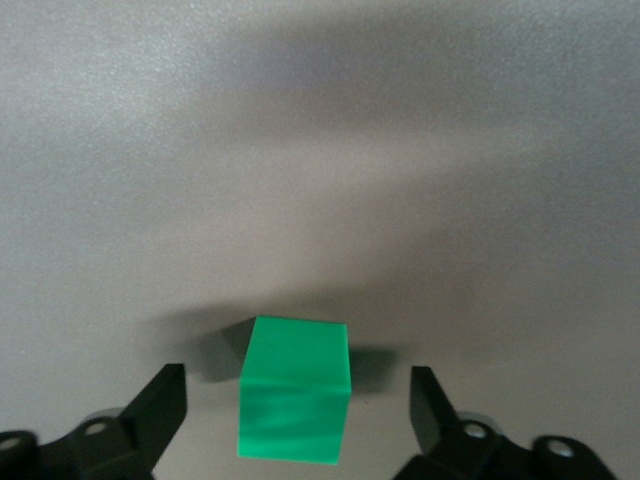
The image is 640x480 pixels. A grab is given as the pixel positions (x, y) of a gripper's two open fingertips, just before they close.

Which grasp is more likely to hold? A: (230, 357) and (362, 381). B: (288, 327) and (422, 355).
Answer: A

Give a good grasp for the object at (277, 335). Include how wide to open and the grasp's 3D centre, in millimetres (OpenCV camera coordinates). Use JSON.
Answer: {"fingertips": [[220, 364], [372, 380]], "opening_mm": 56, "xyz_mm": [-10, 47, 142]}

